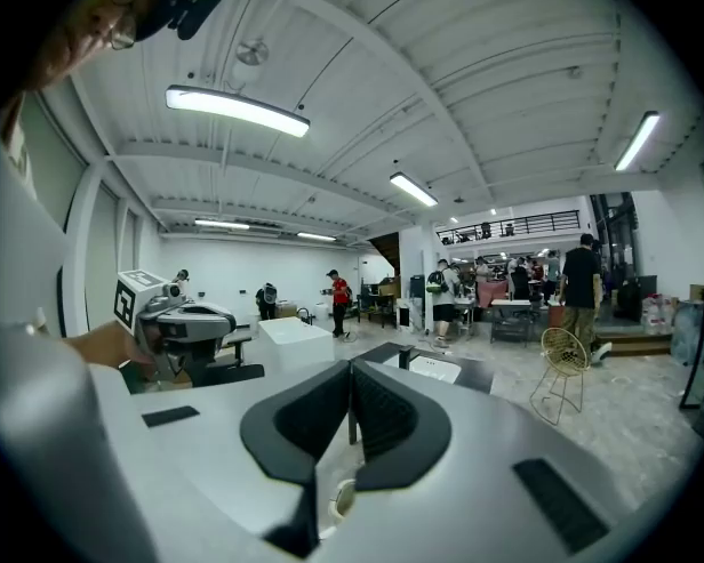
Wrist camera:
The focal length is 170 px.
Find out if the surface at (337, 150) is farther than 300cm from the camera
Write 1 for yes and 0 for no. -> 0
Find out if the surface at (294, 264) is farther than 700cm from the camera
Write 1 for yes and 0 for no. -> 0
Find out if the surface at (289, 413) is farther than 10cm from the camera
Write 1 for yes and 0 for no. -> 0
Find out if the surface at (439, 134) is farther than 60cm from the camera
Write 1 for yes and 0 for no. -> 1
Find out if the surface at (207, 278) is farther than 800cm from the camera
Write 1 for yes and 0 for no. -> 0
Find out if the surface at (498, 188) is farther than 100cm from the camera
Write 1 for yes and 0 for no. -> 1
